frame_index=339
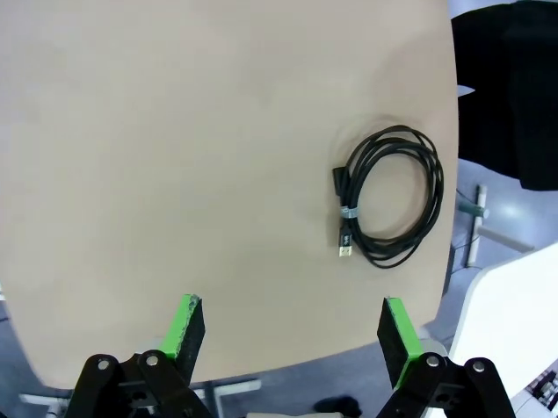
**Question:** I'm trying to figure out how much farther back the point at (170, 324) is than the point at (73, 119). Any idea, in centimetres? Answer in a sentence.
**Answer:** The range offset of the point at (170, 324) beyond the point at (73, 119) is 7.4 centimetres.

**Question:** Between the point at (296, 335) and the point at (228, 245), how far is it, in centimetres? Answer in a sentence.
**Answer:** Measured point to point, the point at (228, 245) and the point at (296, 335) are 15.4 centimetres apart.

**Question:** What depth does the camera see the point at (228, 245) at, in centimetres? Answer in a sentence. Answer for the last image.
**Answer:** The point at (228, 245) appears at a camera distance of 32.7 centimetres.

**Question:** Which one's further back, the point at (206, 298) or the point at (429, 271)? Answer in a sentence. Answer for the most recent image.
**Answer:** Between the point at (206, 298) and the point at (429, 271), the more distant from the lens is the point at (429, 271).

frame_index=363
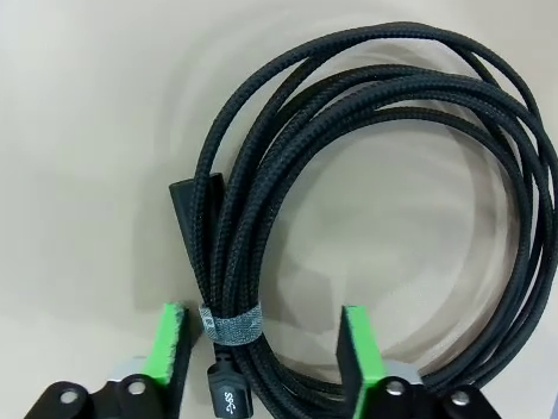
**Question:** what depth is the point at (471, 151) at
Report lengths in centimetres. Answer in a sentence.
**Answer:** From the look of it, the point at (471, 151) is 15.8 centimetres from the camera.

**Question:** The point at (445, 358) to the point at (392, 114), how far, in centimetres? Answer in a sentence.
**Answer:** distance from the point at (445, 358) to the point at (392, 114) is roughly 11.3 centimetres

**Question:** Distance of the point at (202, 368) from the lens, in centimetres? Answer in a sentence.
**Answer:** In this image, the depth of the point at (202, 368) is roughly 15.7 centimetres.

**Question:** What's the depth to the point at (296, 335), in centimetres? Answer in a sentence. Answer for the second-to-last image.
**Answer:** Seen from the camera, the point at (296, 335) lies at a depth of 37.9 centimetres.

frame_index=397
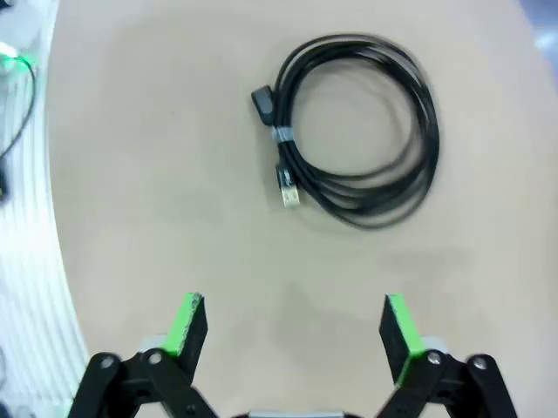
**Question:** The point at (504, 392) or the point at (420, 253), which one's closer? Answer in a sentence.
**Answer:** Between the point at (420, 253) and the point at (504, 392), the lens is nearest to the point at (504, 392).

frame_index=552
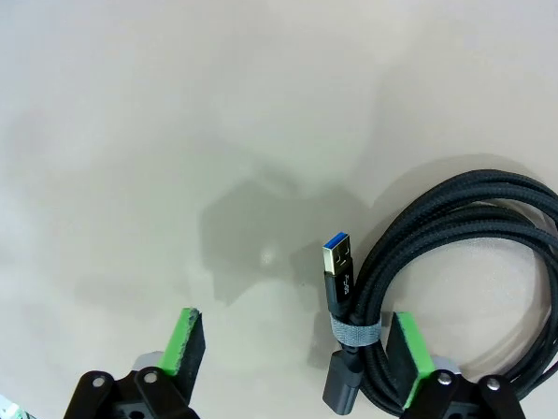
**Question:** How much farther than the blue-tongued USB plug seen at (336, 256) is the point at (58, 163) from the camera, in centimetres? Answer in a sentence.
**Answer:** The point at (58, 163) is more remote from the camera than the blue-tongued USB plug seen at (336, 256) by 3.5 centimetres.

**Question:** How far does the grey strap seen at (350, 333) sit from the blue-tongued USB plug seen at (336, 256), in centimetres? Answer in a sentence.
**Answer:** The estimated distance from the grey strap seen at (350, 333) to the blue-tongued USB plug seen at (336, 256) is 3.8 centimetres.

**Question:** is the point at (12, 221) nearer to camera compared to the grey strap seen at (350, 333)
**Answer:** No

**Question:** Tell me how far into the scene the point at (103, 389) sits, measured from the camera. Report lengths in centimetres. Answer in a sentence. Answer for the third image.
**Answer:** From where the picture was taken, the point at (103, 389) is about 7.2 centimetres away.

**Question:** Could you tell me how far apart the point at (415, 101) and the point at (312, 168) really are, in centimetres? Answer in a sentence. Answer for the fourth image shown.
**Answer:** The 3D distance between the point at (415, 101) and the point at (312, 168) comes to 4.9 centimetres.

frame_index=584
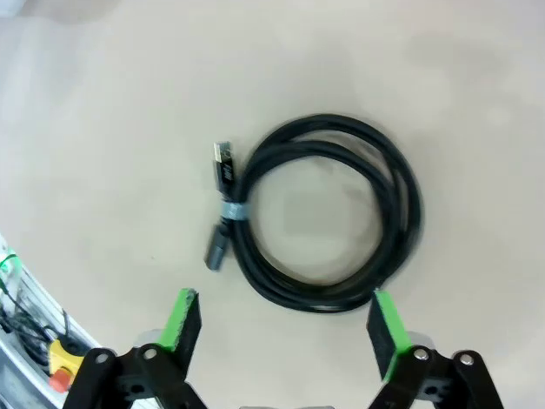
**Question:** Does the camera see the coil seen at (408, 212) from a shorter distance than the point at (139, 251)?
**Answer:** Yes

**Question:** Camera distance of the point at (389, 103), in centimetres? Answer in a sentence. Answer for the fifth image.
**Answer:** The scene depth at the point at (389, 103) is 19.4 centimetres.

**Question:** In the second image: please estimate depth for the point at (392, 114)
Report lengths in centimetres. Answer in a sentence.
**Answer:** The camera is separated from the point at (392, 114) by 13.8 centimetres.

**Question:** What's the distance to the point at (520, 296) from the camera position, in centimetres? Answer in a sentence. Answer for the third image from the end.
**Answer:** Seen from the camera, the point at (520, 296) lies at a depth of 25.7 centimetres.

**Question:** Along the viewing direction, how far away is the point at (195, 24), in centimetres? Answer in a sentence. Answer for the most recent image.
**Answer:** Along the camera's viewing axis, the point at (195, 24) is 20.2 centimetres out.

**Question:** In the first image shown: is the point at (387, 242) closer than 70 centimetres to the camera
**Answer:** Yes

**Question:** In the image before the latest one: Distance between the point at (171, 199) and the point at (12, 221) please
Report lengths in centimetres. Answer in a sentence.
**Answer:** The vector from the point at (171, 199) to the point at (12, 221) has a length of 14.3 centimetres.

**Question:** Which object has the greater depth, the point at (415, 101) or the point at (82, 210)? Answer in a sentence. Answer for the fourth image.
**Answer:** Looking at the point at (415, 101) and the point at (82, 210), the one further back is the point at (82, 210).

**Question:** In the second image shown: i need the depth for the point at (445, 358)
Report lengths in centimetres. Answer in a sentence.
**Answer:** The point at (445, 358) sits 17.7 centimetres from the camera.

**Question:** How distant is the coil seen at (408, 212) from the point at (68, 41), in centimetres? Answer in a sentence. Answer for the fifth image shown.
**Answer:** distance from the point at (68, 41) to the coil seen at (408, 212) is roughly 32.9 centimetres

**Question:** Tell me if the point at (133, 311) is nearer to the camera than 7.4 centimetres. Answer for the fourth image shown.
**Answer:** No

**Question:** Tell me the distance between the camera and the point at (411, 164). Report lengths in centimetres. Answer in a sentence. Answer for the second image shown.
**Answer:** In camera coordinates, the point at (411, 164) has a depth of 15.4 centimetres.

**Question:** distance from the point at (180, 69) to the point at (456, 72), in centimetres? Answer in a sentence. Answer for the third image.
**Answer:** The straight-line distance between the point at (180, 69) and the point at (456, 72) is 27.6 centimetres.

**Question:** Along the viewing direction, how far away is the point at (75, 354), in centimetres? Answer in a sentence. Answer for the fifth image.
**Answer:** Along the camera's viewing axis, the point at (75, 354) is 44.1 centimetres out.

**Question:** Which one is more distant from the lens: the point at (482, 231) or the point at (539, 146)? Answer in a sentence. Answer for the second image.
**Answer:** Of the point at (482, 231) and the point at (539, 146), the one with the larger depth is the point at (482, 231).

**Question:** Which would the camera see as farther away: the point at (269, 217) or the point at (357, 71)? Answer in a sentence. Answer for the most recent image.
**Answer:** Of the point at (269, 217) and the point at (357, 71), the one sitting further away is the point at (269, 217).

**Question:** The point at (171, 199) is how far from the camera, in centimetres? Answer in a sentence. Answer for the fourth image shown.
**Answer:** The range from the camera to the point at (171, 199) is 15.1 centimetres.

